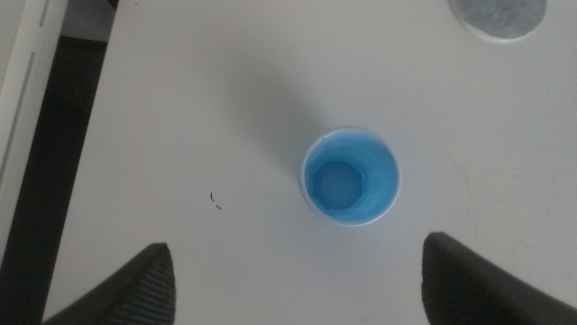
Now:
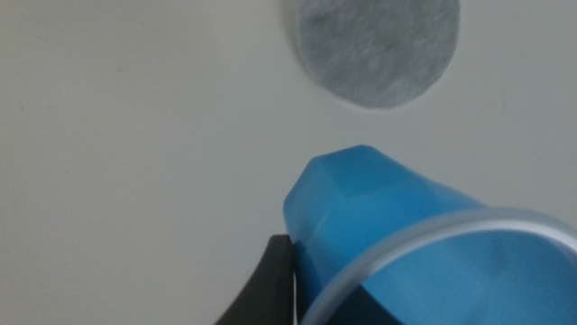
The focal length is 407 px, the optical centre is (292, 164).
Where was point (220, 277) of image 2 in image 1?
[388, 120]
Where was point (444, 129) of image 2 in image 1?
[539, 59]
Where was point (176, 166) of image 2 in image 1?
[372, 52]
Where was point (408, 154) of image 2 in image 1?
[515, 69]
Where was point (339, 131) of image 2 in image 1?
[472, 49]
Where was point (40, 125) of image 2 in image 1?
[303, 18]
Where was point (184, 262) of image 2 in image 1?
[368, 107]
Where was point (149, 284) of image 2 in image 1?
[345, 115]
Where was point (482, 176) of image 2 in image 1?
[562, 91]
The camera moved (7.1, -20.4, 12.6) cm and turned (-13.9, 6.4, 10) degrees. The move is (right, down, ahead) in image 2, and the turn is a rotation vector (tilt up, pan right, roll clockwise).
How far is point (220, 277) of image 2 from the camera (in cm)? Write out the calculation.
Same point in image 1: (388, 120)
Lens distortion: small
With the camera's turn undone = (388, 120) rotated by (13.9, -6.4, -10) degrees = (327, 4)
Parallax in y = 4 - 277 = -273 px
Pixels from centre = 4 - 164 = -160 px
Depth = (focal length × move down - pixels from centre × move ahead) / parallax = (407 × (-20.4) - (-160) × 12.6) / (-273) = (-8302.8 - (-2016)) / (-273) = -6286.8 / (-273) = 23.0 cm
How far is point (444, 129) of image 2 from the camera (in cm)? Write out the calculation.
Same point in image 1: (539, 59)
Lens distortion: small
With the camera's turn undone = (539, 59) rotated by (13.9, -6.4, -10) degrees = (472, -87)
Parallax in y = -87 - 129 = -216 px
Pixels from centre = -87 - 164 = -251 px
Depth = (focal length × move down - pixels from centre × move ahead) / parallax = (407 × (-20.4) - (-251) × 12.6) / (-216) = (-8302.8 - (-3162.6)) / (-216) = -5140.2 / (-216) = 23.8 cm
